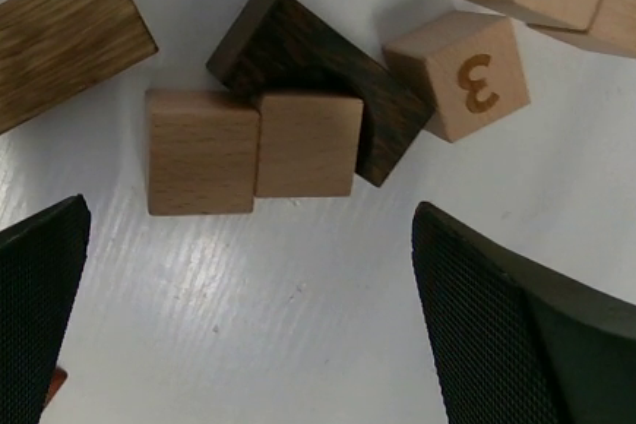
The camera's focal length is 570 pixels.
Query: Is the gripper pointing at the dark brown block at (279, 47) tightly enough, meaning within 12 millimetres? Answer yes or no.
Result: no
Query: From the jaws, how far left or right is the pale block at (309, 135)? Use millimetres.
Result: right 17
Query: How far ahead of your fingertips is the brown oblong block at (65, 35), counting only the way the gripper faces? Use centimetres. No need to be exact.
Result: 4
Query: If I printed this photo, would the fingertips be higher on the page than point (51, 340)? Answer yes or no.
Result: yes
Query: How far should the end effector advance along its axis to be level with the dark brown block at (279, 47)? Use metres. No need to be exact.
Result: 0.04
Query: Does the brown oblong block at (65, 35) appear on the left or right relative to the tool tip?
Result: left
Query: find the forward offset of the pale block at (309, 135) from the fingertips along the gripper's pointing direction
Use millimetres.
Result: 23
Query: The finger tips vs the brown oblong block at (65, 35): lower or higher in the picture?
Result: lower
